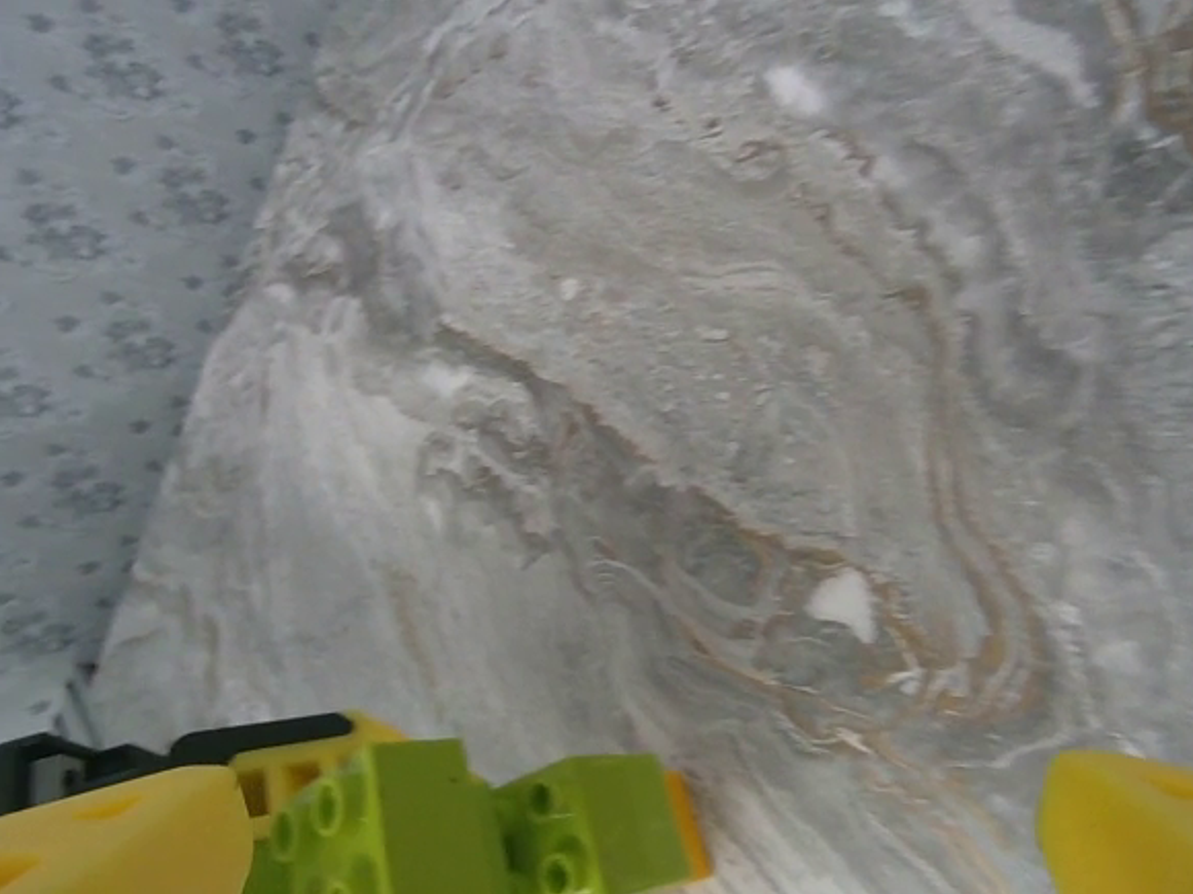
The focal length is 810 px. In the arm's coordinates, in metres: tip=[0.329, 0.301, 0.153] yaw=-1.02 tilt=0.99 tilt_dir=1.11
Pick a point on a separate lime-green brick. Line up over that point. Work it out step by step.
Separate lime-green brick: pixel (387, 845)
Going straight down, the gripper lands at: (999, 780)
Gap right in the image ~ -0.055 m
Gap up in the image ~ -0.007 m
Image right, in the arm's axes = (cos(yaw), sin(yaw)) = (cos(-1.02), sin(-1.02)) = (0.523, -0.852)
Image up, in the arm's axes = (-sin(yaw), cos(yaw)) = (0.852, 0.523)
Move = gap right * image right + gap up * image up = -0.055 * (0.523, -0.852) + (-0.007) * (0.852, 0.523) = (-0.035, 0.043) m
New position = tip + move = (0.329, 0.301) + (-0.035, 0.043) = (0.294, 0.344) m
Distance to move = sqrt((-0.035)**2 + 0.043**2) = 0.055 m
Lined up before the move (within 0.02 m)? 0.055 >= 0.02, so no
